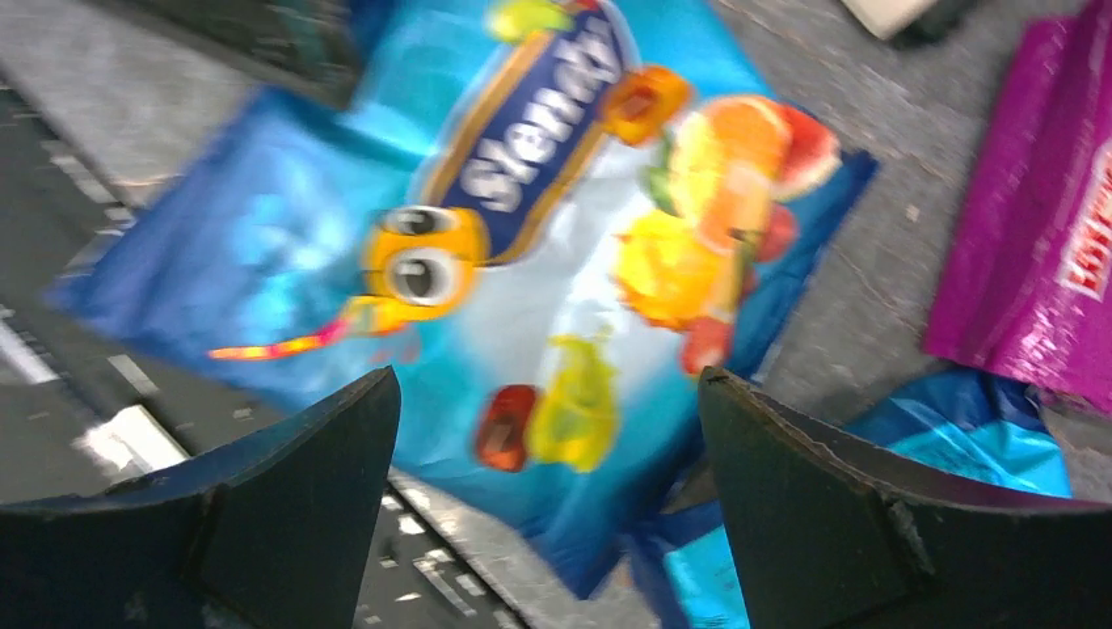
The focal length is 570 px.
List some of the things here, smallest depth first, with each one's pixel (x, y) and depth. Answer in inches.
1. blue candy bag: [548, 218]; 6.5 in
2. magenta candy bag: [1024, 281]; 7.3 in
3. blue candy bag: [971, 423]; 8.1 in

